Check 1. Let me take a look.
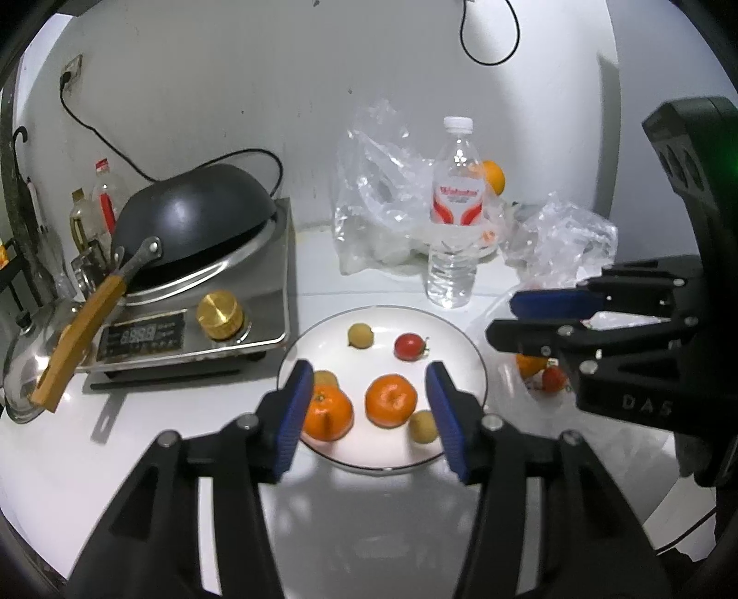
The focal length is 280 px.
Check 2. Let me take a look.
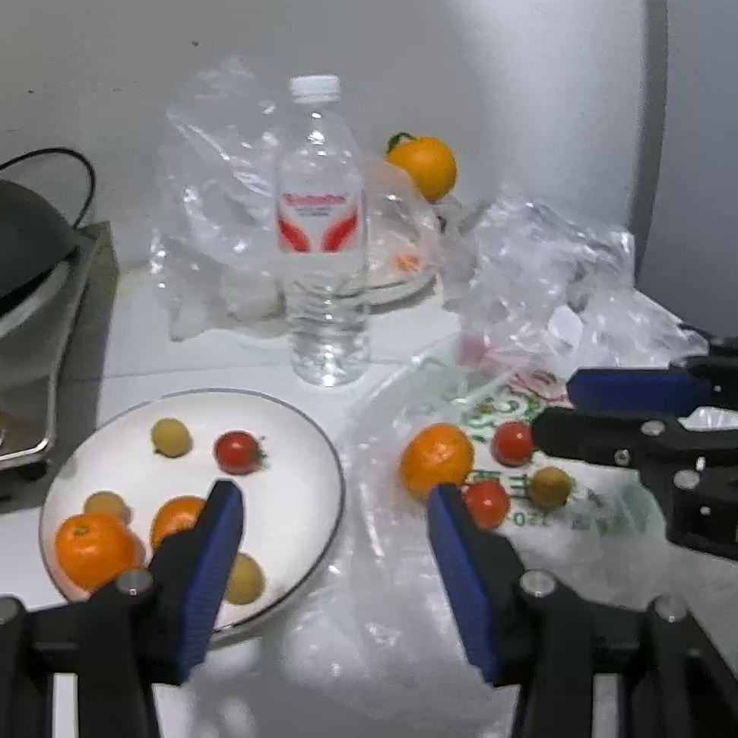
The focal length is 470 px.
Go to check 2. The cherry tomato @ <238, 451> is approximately 2.9 centimeters in width.
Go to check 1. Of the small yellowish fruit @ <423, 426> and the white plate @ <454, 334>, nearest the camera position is the small yellowish fruit.
